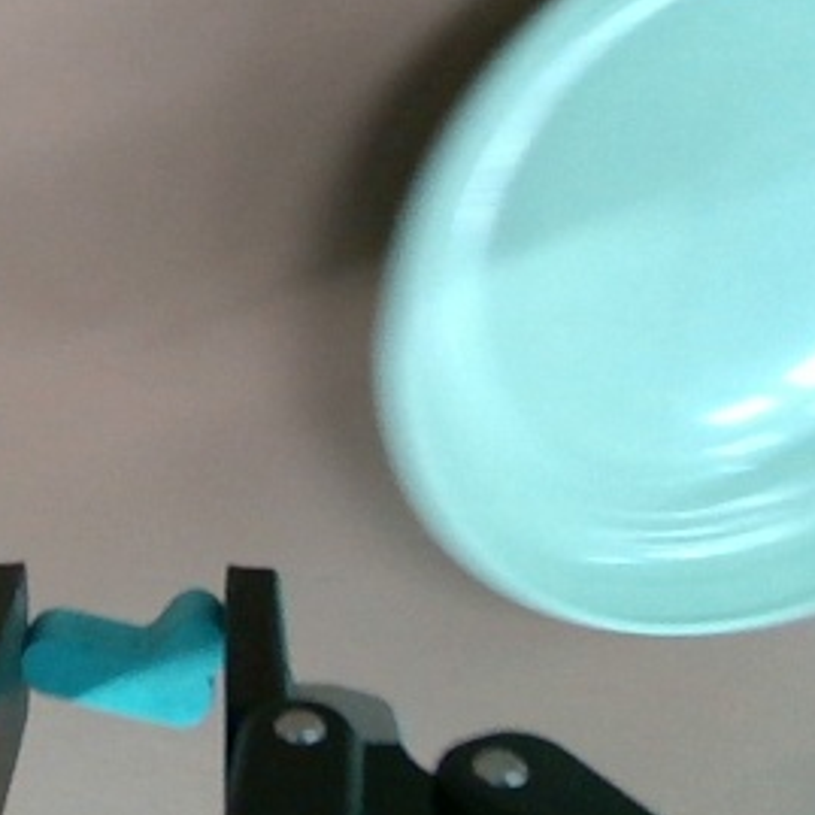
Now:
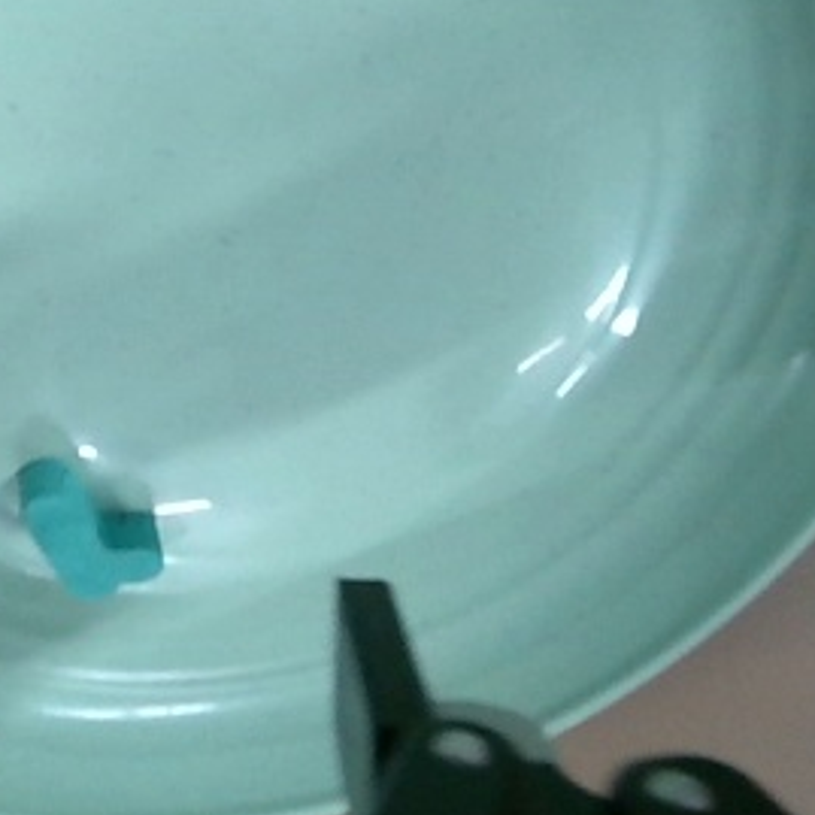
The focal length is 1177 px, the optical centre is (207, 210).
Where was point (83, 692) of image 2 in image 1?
[603, 538]
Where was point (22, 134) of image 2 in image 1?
[627, 176]
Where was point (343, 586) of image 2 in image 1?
on the gripper
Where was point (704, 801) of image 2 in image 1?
on the gripper
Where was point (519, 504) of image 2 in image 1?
out of view
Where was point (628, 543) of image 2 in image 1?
out of view
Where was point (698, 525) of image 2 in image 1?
out of view
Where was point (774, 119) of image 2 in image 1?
out of view
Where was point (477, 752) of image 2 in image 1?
on the gripper
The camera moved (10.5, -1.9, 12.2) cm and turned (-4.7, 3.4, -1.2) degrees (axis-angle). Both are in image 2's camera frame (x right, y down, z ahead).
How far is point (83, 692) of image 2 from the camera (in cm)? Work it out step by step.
In image 1: (603, 538)
Lens distortion: small
With the camera's turn undone = (603, 538) rotated by (4.7, -3.4, 1.2) degrees = (514, 438)
Shift in x = 514 - 83 = 431 px
Pixels from centre = 514 - 207 = 307 px
Depth = (focal length * move right - pixels from centre * move ahead) / shift = (1177 * 10.5 - 307 * 12.2) / 431 = (12358.5 - 3745.4) / 431 = 8613.1 / 431 = 20.0 cm
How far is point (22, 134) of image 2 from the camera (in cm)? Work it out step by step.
In image 1: (627, 176)
Lens distortion: small
With the camera's turn undone = (627, 176) rotated by (4.7, -3.4, 1.2) degrees = (553, 88)
Shift in x = 553 - 22 = 531 px
Pixels from centre = 553 - 207 = 346 px
Depth = (focal length * move right - pixels from centre * move ahead) / shift = (1177 * 10.5 - 346 * 12.2) / 531 = (12358.5 - 4221.2) / 531 = 8137.3 / 531 = 15.3 cm
